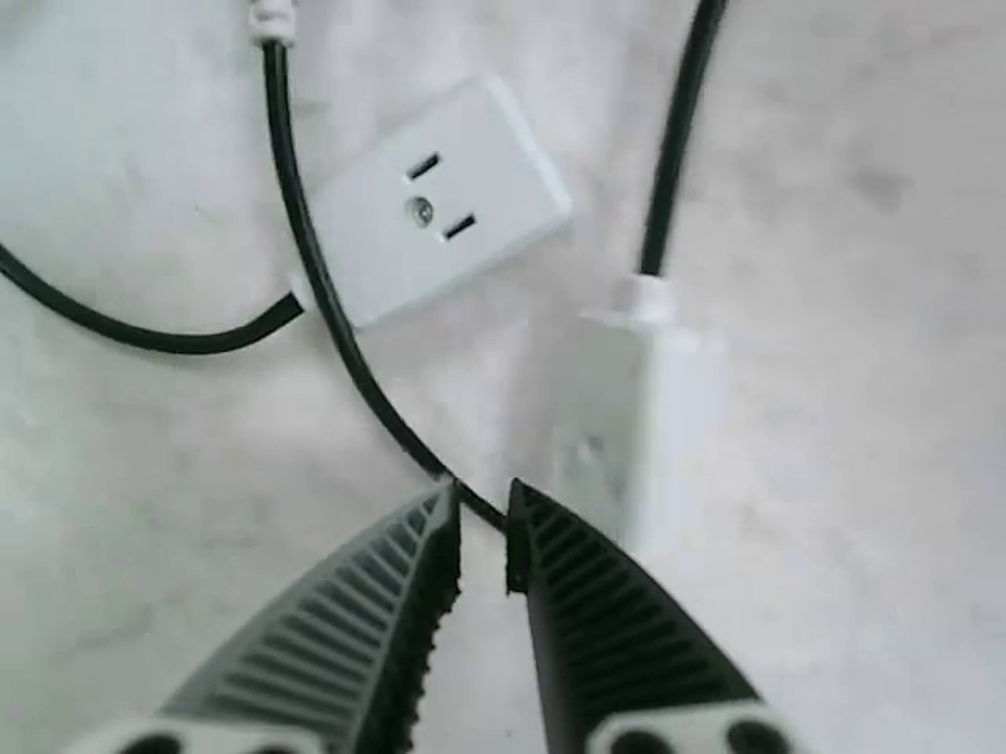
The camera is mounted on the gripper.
How long is the white outlet socket at its longest point (cm)? No need to be exact. -> 4
Give me the depth of the white outlet socket. (in cm) No need to be exact. -> 11
Depth reading at the white plug (cm)? No need to be exact. -> 13
Am I right that the white outlet socket is wider than 5 cm? -> No
